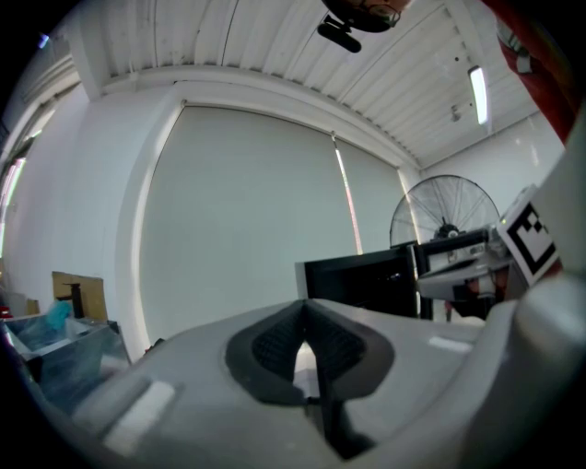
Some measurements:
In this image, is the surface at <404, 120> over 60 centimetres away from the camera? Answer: Yes
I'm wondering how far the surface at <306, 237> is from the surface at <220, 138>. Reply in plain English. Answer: Looks like 113.2 centimetres.
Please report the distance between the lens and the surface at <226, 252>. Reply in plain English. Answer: 86.2 centimetres from the camera.
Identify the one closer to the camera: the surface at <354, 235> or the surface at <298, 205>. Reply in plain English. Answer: The surface at <298, 205> is in front.
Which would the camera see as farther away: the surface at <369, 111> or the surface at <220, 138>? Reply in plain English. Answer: The surface at <369, 111> is the more distant one.
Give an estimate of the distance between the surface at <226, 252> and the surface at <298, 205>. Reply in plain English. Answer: Just about 66.4 centimetres.
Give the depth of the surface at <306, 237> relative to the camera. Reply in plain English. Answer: About 111.5 centimetres.
